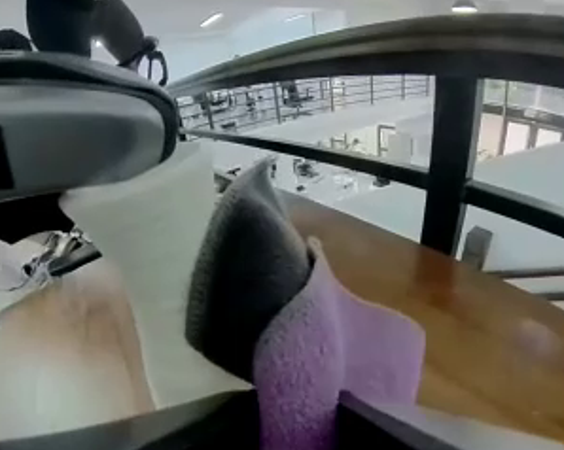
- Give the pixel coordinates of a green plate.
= No green plate in this image
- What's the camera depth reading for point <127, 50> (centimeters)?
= 44.1
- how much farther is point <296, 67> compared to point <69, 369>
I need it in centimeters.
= 23.1
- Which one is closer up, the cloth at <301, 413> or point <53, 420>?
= cloth at <301, 413>
